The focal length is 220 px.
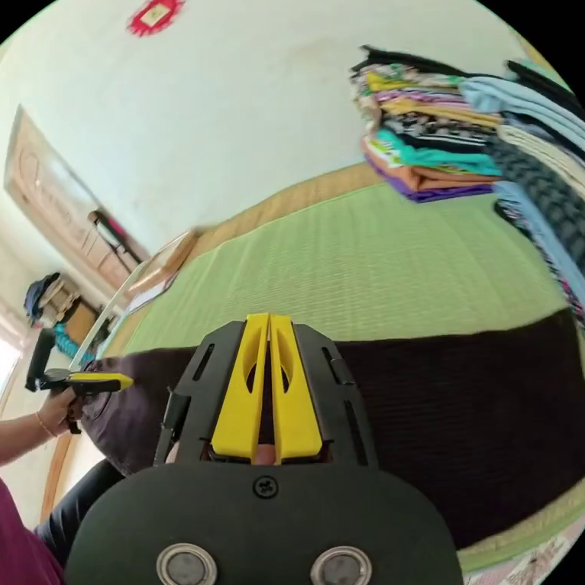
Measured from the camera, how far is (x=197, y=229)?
1.179m

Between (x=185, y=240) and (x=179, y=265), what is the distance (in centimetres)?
16.1

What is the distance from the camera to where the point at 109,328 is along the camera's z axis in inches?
74.80

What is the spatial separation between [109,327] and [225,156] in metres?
2.304

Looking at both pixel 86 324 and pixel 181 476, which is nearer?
pixel 181 476

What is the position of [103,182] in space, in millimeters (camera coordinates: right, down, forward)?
(-1161, -757, 956)

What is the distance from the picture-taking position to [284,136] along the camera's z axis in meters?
0.798

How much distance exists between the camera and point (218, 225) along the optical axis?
1.143 metres

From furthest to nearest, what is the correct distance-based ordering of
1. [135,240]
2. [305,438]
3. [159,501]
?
1. [135,240]
2. [305,438]
3. [159,501]

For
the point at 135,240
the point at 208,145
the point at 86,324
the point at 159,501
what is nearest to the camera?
the point at 159,501

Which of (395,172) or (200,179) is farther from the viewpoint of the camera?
(200,179)

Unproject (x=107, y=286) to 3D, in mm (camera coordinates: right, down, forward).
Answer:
(-1999, -141, 1817)

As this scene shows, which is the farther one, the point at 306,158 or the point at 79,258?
the point at 79,258

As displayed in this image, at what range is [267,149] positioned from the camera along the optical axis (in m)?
0.846

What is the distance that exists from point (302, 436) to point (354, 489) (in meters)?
0.024

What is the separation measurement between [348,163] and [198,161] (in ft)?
2.257

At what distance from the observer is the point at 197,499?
32mm

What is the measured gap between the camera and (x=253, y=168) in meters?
0.914

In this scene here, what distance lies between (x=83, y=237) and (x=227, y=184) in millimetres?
1610

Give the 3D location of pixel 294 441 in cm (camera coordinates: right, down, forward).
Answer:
(0.2, 4.5, 5.7)

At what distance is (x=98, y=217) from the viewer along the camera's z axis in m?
1.096

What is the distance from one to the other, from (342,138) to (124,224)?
142.2 cm

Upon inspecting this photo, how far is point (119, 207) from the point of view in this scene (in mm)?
1090
